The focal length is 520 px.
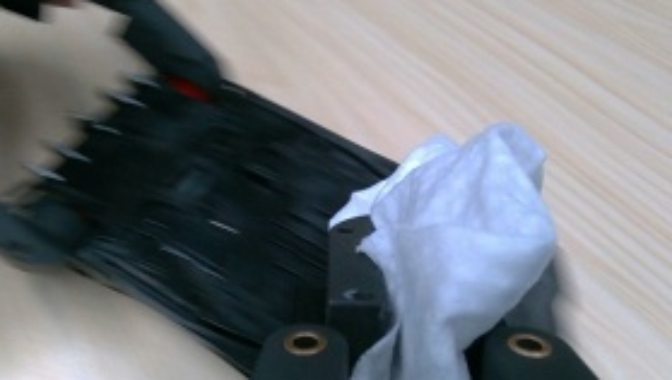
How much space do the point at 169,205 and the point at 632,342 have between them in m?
0.14

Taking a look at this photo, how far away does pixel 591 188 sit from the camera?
0.607 feet

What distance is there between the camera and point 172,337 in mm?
144

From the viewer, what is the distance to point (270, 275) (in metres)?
0.11

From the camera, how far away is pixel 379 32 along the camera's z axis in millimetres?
249

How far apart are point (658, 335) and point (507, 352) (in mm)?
107

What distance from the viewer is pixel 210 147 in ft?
0.49

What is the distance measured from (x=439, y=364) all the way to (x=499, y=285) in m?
0.01

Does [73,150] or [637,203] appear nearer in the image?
[73,150]

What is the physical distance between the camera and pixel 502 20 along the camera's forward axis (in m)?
0.26

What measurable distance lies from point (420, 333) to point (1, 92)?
0.21m

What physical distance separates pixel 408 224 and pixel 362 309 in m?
0.02

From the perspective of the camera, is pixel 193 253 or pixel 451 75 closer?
pixel 193 253

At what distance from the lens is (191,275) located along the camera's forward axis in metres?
0.12

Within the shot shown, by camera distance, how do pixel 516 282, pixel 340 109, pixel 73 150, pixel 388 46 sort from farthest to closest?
pixel 388 46 > pixel 340 109 > pixel 73 150 > pixel 516 282

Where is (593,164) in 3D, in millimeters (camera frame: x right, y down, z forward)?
(95, -9, 193)

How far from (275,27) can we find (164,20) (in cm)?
9.7

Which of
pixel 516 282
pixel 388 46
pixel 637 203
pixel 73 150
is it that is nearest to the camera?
pixel 516 282

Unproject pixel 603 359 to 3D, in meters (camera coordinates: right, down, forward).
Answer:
(0.074, 0.047, 0.142)

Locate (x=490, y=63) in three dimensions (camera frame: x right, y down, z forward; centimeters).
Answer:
(6.8, -5.5, 23.4)

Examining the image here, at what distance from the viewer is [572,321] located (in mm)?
150

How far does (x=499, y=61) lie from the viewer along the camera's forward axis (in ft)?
0.77

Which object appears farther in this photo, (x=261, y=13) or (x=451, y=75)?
(x=261, y=13)
